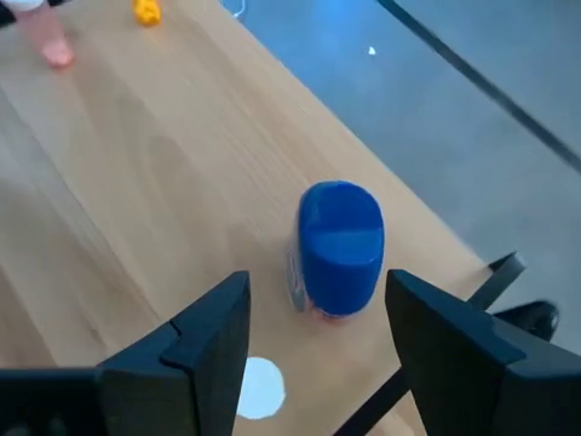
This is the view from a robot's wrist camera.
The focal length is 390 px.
To move the view from the blue bottle at pixel (337, 240) over to the pink bottle at pixel (35, 18), should the frame pan left or right? Answer: Left
Would the blue bottle at pixel (337, 240) need a longer hook than the pink bottle at pixel (35, 18) to pull it in to the camera? Answer: No
Suppose a robot labels objects in order along a horizontal pass, and the blue bottle at pixel (337, 240) gets a later label than the pink bottle at pixel (35, 18). Did it start at the right or left? Answer: Left
With focus locked on the pink bottle at pixel (35, 18), does the blue bottle at pixel (337, 240) sit behind the focus or in front of the focus? Answer: In front of the focus
